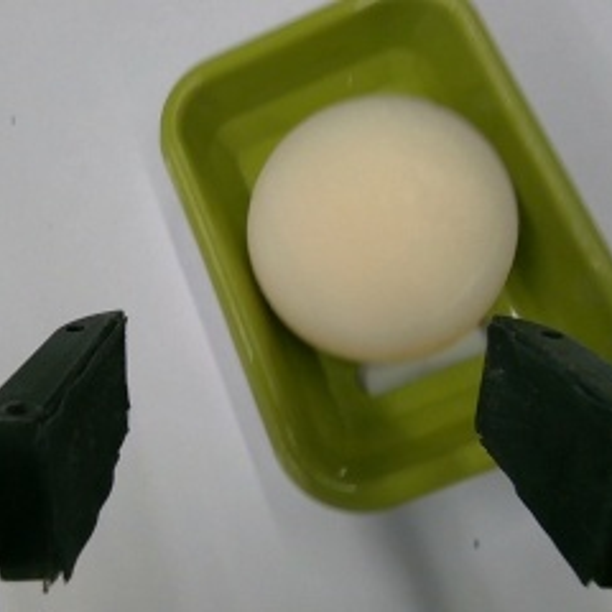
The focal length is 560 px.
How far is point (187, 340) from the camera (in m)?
0.179
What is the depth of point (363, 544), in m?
0.160
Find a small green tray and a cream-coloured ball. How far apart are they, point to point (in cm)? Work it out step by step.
Small green tray: pixel (572, 251), depth: about 13.3 cm
Cream-coloured ball: pixel (386, 228), depth: about 12.8 cm
Offset in the image plane: about 4.6 cm
Depth offset = 13.3 - 12.8 = 0.5 cm
Total distance = sqrt(offset in the image plane^2 + depth offset^2) = sqrt(4.6^2 + 0.5^2) = 4.6 cm
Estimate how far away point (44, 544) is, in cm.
6.8
